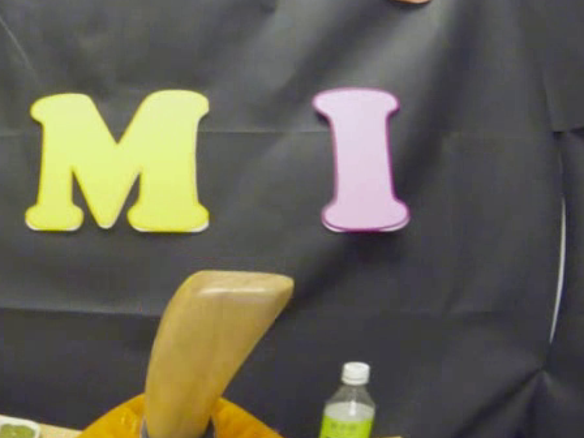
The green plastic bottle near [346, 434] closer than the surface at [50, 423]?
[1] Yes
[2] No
1
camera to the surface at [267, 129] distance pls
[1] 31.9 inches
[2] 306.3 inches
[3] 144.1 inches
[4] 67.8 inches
1
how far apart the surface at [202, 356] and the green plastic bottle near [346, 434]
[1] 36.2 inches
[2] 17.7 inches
2
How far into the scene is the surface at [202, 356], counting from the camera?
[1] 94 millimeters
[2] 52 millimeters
1
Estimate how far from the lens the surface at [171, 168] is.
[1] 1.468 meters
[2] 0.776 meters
2
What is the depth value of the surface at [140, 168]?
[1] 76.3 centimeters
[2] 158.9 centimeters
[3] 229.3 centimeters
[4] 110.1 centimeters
1
